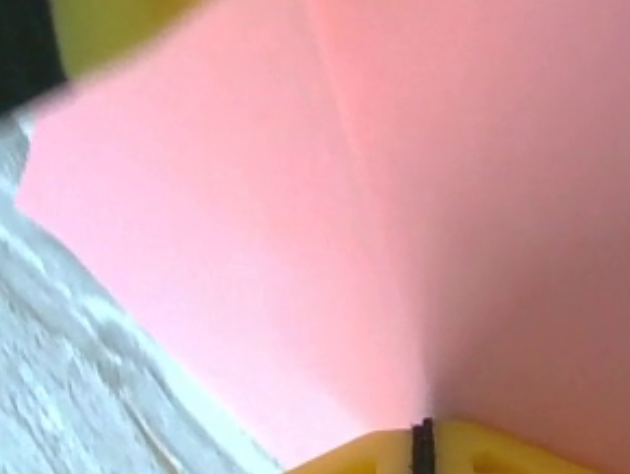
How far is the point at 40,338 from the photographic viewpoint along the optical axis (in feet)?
0.48

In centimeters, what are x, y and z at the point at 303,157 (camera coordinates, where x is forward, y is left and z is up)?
(9.3, 0.1, 0.9)

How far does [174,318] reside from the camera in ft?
0.39

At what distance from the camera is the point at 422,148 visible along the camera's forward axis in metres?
0.08

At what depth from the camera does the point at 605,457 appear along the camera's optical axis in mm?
84

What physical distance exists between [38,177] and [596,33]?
87 millimetres

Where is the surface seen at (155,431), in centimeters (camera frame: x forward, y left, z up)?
(13.5, 2.4, -2.9)

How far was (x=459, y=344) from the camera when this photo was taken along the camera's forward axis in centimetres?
8.9

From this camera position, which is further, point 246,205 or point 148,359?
point 148,359

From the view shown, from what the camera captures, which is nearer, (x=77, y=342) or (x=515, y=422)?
(x=515, y=422)

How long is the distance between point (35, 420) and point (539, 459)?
4.13 inches

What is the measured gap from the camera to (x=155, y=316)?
0.12 m

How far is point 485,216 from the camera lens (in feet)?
0.26

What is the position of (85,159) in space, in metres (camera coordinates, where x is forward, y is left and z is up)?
(0.118, 0.030, 0.011)

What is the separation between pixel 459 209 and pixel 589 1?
25 millimetres

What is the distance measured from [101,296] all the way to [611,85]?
8.5 cm

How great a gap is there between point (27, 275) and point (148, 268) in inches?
1.22

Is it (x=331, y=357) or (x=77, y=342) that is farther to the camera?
(x=77, y=342)

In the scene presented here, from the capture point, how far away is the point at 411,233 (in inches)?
3.44

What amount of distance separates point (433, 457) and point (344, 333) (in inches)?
0.83

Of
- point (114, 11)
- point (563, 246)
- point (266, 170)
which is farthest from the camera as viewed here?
point (266, 170)

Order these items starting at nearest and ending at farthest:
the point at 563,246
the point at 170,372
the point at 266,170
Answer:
1. the point at 563,246
2. the point at 266,170
3. the point at 170,372

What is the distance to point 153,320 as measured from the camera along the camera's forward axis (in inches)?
4.85
